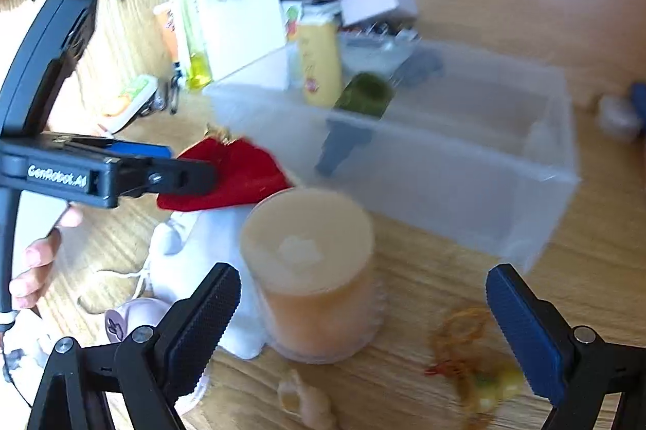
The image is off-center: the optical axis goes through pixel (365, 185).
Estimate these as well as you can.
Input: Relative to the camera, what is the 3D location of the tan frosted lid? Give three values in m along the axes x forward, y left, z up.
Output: [0.118, 0.021, -0.022]
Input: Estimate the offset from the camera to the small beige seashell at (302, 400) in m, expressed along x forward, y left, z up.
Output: [0.115, 0.026, -0.096]
